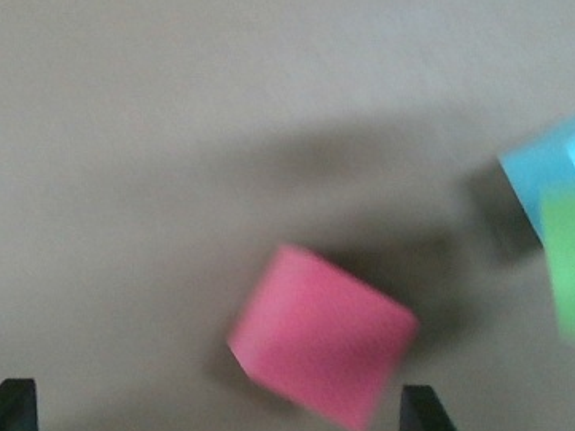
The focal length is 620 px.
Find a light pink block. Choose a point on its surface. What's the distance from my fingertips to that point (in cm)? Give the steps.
Where the fingertips would meet: pixel (219, 414), depth ≈ 16.4 cm
Light pink block: pixel (319, 337), depth ≈ 27.7 cm
Ahead = object depth - fingertip depth = 27.7 - 16.4 = 11.3 cm
Right of the fingertips ≈ 3.8 cm
Down from the fingertips ≈ 0.8 cm
Distance = √(ahead² + right² + down²) = √(11.3² + 3.8² + 0.8²) = 11.9 cm
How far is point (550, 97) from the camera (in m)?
0.372
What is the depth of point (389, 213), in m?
0.347
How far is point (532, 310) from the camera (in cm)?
36.2
